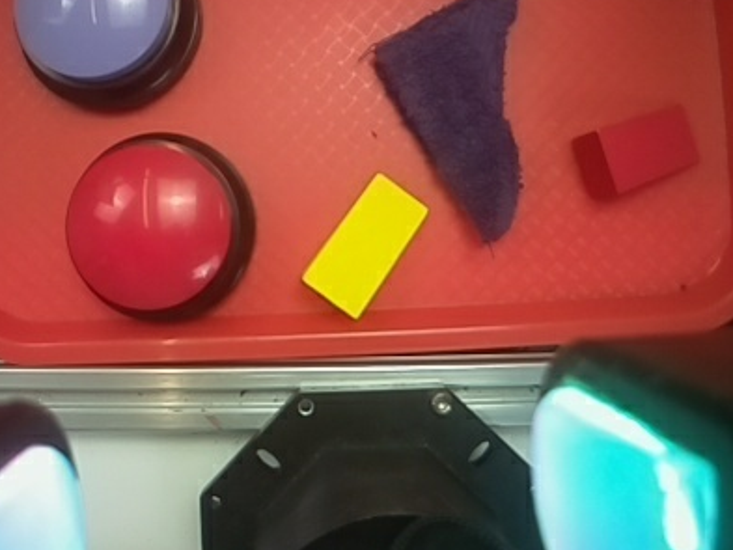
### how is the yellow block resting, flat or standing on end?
lying flat

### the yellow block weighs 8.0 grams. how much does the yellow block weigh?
the yellow block weighs 8.0 grams.

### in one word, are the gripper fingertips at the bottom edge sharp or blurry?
blurry

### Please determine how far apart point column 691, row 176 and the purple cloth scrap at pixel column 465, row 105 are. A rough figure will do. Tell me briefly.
approx 120 millimetres

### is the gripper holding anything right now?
no, the gripper isn't holding anything.

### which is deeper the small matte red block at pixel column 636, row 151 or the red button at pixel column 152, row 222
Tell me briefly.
Looks like the small matte red block.

